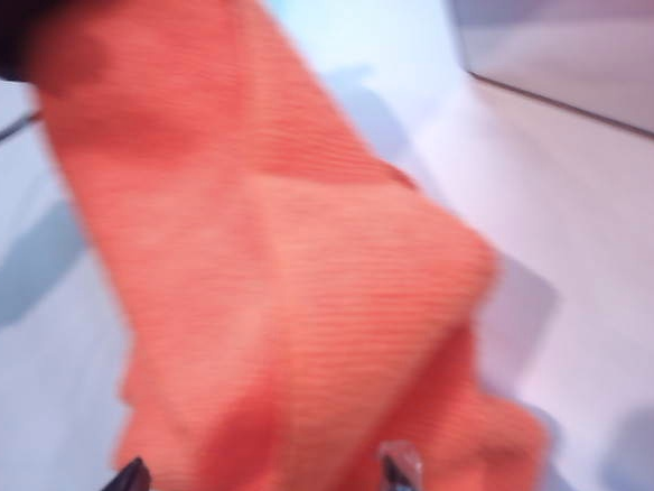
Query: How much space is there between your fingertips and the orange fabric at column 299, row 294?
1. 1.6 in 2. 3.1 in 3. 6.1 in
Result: 1. 1.6 in
